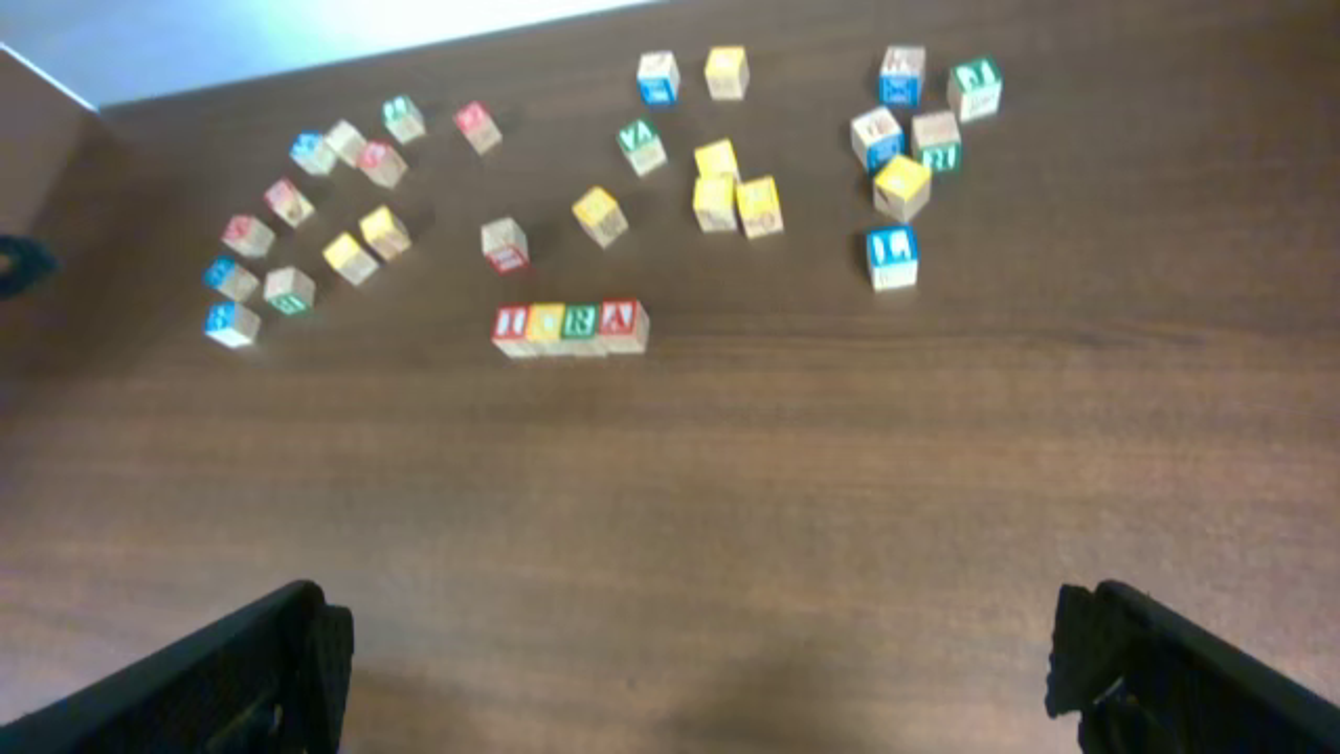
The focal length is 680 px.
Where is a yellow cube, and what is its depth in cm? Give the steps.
Pixel: (756, 195)
Endpoints: (753, 182), (766, 232)
Size in the image = sqrt((766 - 753)^2 + (232 - 182)^2) = 52 px
True size ≈ 4.0 cm
Depth = focal length * true size / size in the image = 680 * 4.0 / 52 = 52.3 cm
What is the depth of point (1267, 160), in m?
0.460
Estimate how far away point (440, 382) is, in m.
0.578
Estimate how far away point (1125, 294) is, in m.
0.448
